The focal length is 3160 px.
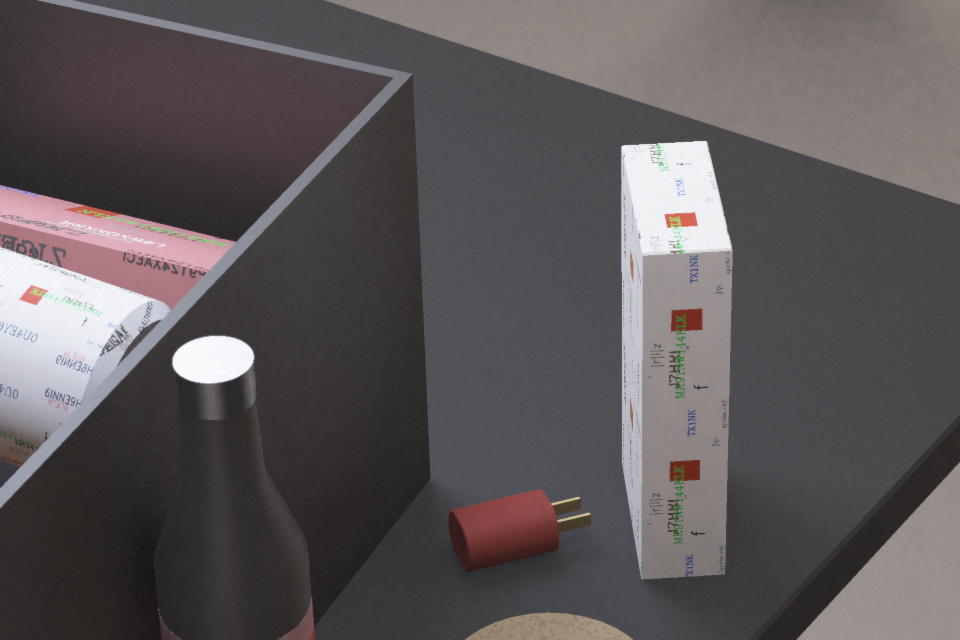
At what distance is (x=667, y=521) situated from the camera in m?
1.404

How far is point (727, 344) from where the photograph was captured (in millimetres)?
1351

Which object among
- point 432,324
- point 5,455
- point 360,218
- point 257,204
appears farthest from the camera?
point 432,324

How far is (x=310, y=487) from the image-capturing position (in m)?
1.363

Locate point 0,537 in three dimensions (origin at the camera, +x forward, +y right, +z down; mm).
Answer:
(1124, -171, 77)

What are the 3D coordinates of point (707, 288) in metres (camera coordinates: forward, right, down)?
(1.334, 0.096, -0.013)

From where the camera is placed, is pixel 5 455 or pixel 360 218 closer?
pixel 5 455

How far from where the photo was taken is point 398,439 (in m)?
1.442

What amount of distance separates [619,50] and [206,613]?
2528mm

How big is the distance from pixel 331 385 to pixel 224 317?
0.120 m

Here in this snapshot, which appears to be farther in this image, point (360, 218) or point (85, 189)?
point (85, 189)

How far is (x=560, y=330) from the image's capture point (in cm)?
158.7

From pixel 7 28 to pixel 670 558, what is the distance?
387mm

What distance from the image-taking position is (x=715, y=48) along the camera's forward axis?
3679mm

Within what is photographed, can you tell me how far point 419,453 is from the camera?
4.819ft

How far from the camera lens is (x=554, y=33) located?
12.200ft

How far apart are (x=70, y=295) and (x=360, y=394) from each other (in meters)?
0.181
